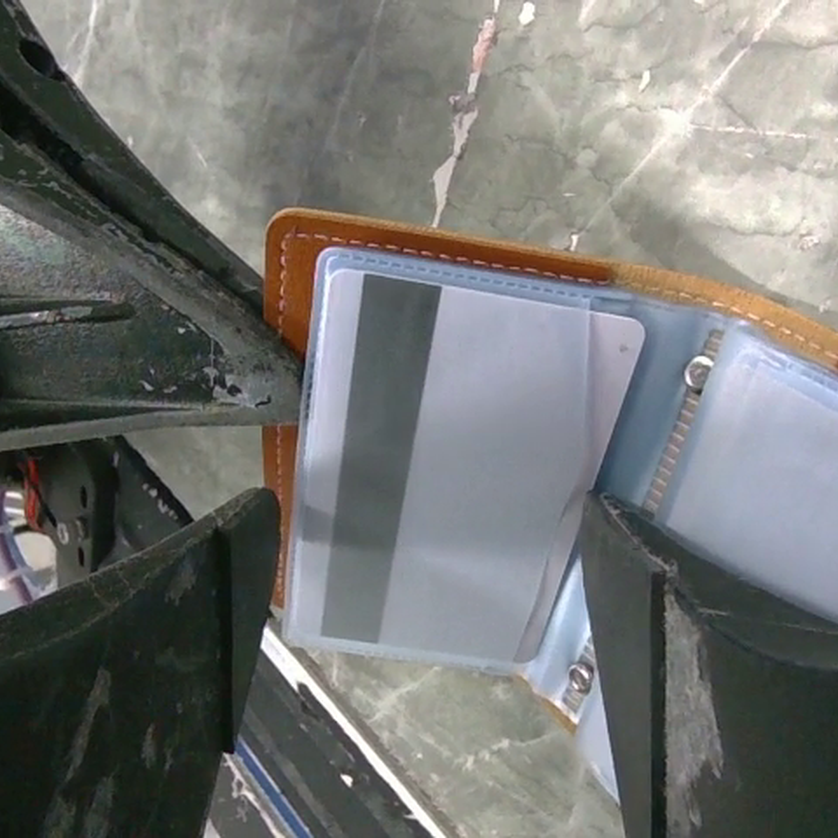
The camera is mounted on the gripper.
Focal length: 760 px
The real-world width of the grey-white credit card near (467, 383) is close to 5.4 centimeters.
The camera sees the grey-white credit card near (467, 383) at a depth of 13.1 centimeters.
